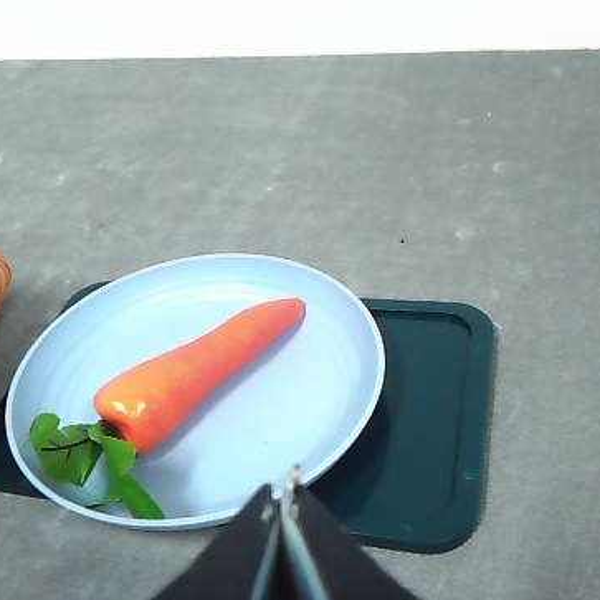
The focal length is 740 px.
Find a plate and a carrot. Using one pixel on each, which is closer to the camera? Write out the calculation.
Plate: pixel (298, 404), depth ≈ 40.3 cm
Carrot: pixel (144, 402), depth ≈ 36.6 cm
Depths: 36.6 < 40.3
Answer: carrot
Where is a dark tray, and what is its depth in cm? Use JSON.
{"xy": [405, 490], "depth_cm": 36.1}
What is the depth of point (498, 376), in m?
0.413
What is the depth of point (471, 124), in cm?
61.0
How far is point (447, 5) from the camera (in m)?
0.681
